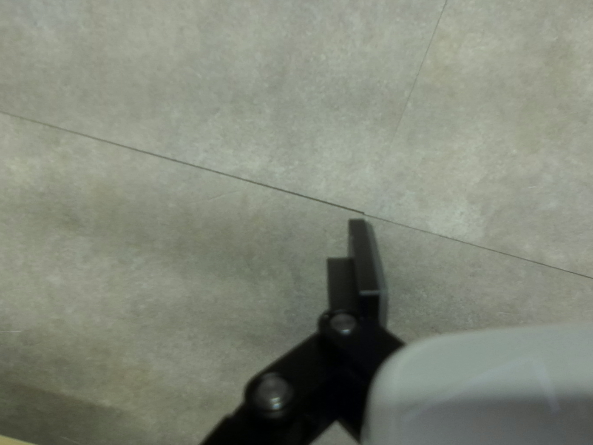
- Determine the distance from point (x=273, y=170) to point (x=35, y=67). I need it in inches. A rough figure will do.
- 5 inches
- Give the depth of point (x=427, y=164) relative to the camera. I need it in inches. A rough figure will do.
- 10 inches
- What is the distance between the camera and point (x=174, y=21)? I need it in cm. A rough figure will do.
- 23 centimetres
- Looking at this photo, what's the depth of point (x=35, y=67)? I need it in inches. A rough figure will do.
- 10 inches
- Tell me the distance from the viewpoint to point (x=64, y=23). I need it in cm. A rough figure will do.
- 23 centimetres
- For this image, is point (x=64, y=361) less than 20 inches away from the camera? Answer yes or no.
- Yes
